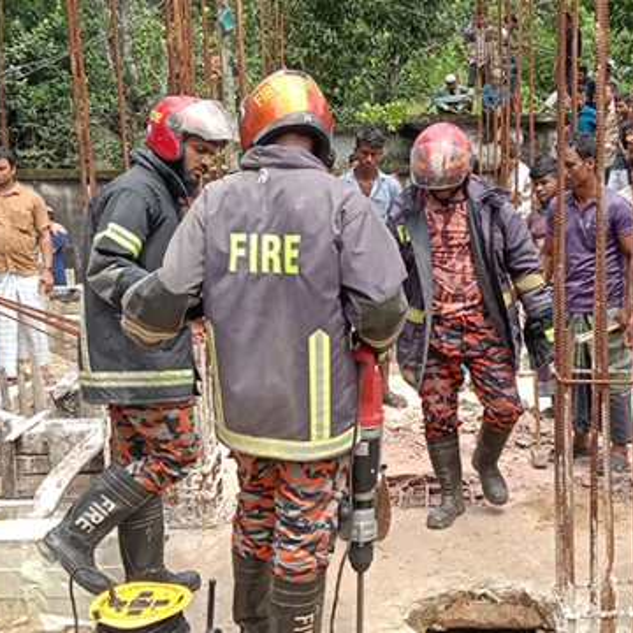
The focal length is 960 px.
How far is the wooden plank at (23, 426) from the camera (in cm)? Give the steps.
Edges: (3, 440), (48, 411)
Physical size ≈ 32.4 cm
Size in pixels = √((48 - 3)² + (440 - 411)²) = 54 px
Distance = focal length · physical size / size in pixels = 960 · 32.4 / 54 = 576.0 cm
